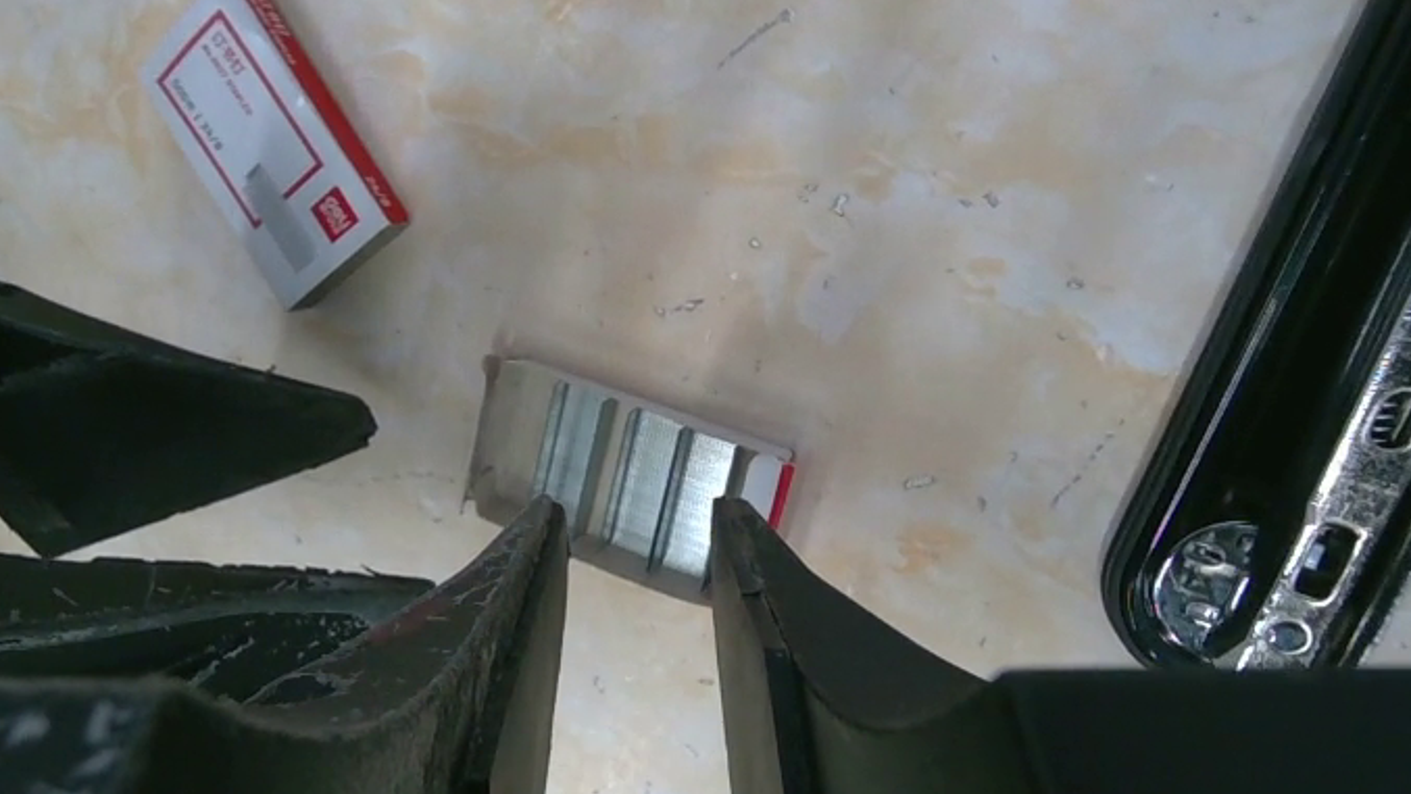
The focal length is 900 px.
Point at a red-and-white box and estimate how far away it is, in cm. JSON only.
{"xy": [278, 153], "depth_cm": 20.9}
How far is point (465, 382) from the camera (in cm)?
22.0
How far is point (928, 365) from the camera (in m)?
0.181
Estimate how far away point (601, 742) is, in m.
0.230
